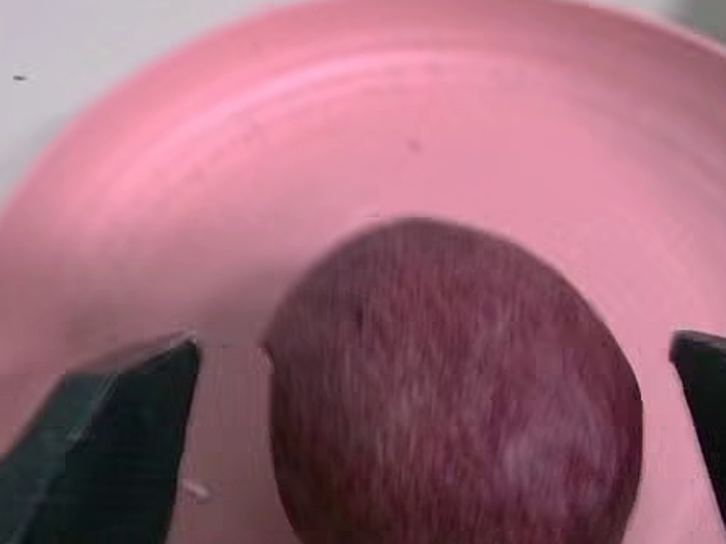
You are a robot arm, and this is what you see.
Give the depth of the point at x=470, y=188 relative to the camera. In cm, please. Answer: 17.1 centimeters
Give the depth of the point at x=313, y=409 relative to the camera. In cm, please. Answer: 8.8 centimeters
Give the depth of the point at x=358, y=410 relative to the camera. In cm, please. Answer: 8.3 centimeters
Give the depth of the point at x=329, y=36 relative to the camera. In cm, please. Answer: 19.0 centimeters
